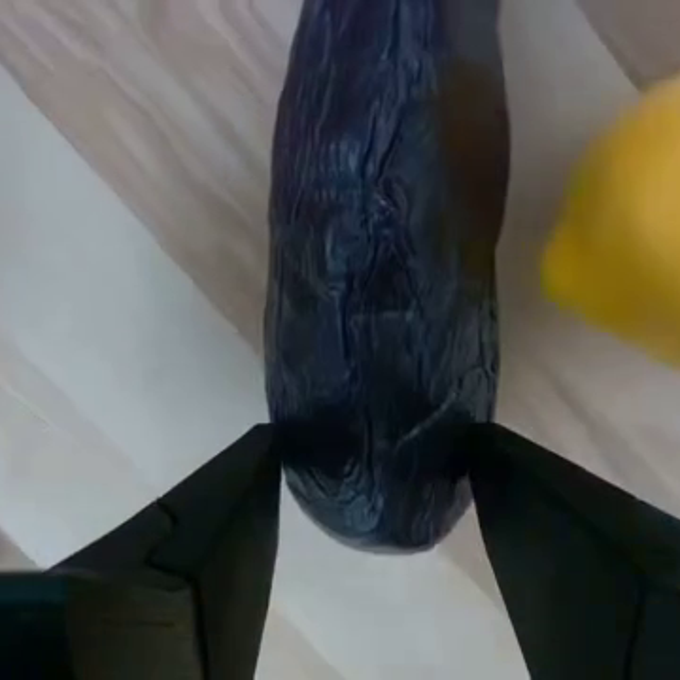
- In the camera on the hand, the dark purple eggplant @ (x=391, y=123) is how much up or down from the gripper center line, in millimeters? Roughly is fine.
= 55 up
